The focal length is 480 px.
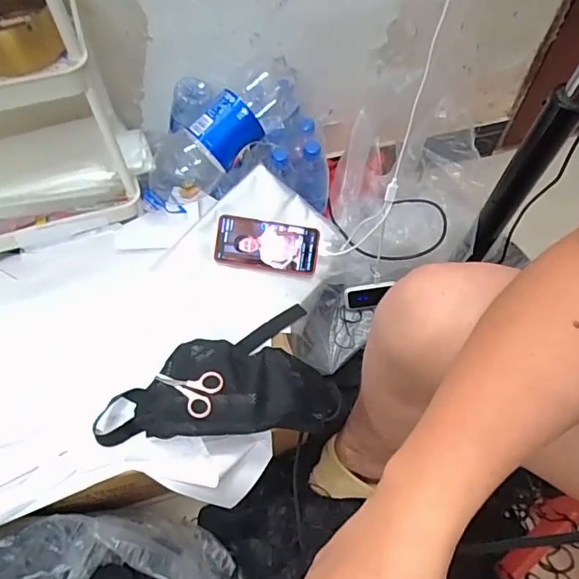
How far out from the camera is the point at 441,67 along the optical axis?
1026mm

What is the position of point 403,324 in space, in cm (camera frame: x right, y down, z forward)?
(9.5, 2.9, 40.1)

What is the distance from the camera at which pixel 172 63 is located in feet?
2.76

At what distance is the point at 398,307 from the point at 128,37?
68.3 cm

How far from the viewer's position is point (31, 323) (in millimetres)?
777

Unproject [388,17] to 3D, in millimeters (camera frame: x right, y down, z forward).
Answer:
(184, -505, 887)

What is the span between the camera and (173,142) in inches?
33.71

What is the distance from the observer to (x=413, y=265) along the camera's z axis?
2.778ft

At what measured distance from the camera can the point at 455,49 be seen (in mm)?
998

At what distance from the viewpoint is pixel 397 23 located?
0.90 m

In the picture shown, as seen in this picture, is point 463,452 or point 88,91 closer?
point 463,452

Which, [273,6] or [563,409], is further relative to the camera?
[273,6]

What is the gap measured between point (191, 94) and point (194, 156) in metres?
0.10

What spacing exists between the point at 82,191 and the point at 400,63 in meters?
0.67

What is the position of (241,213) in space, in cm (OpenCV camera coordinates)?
(-8.0, -12.7, 80.2)

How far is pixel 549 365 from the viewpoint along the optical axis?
28.8cm

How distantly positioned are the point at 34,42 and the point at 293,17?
1.464ft

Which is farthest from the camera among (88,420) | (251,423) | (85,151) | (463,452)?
(85,151)

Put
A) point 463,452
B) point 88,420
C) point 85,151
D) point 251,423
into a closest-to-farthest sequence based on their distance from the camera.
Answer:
point 463,452
point 251,423
point 88,420
point 85,151

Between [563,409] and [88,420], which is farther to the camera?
[88,420]

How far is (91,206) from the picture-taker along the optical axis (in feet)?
2.67

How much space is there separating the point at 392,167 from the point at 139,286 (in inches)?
23.02

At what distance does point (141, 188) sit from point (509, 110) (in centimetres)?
90.8
